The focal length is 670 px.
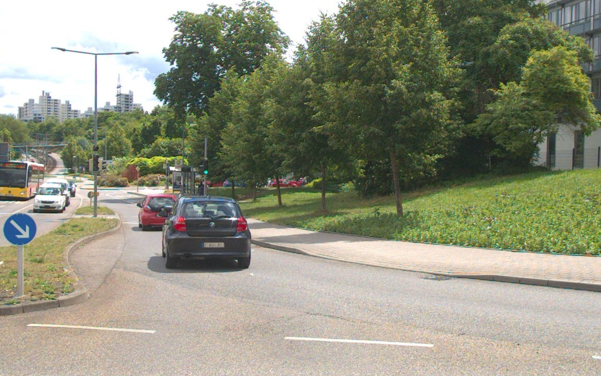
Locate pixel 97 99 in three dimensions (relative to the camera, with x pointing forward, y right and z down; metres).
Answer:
(35.40, -10.66, -4.41)

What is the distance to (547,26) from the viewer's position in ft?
123

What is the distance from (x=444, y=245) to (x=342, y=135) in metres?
13.6

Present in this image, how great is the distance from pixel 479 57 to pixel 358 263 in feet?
81.3

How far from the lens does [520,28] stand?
1419 inches

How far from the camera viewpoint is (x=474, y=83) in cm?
3700

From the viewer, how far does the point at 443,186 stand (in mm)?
35607

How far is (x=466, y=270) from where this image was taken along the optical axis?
41.7ft

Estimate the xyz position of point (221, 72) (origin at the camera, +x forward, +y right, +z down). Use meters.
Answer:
(72.72, -8.50, -11.91)

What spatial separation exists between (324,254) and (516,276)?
6053 mm

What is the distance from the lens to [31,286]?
9.32 metres

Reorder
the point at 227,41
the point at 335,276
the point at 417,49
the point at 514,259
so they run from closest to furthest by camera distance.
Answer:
the point at 335,276
the point at 514,259
the point at 417,49
the point at 227,41

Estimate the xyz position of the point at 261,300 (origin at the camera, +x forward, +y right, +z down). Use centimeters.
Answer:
(974, -57, 154)

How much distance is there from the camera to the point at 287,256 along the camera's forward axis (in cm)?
1678

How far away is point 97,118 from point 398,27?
1852 centimetres

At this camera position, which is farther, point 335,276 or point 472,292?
point 335,276

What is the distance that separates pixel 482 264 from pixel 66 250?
31.6 ft

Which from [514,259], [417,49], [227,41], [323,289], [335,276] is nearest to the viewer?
[323,289]

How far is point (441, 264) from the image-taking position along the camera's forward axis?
13.8m

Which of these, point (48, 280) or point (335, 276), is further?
point (335, 276)

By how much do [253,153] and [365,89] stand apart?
692 inches

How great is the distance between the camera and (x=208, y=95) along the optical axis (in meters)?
67.8

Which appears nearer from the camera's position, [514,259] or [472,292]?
[472,292]
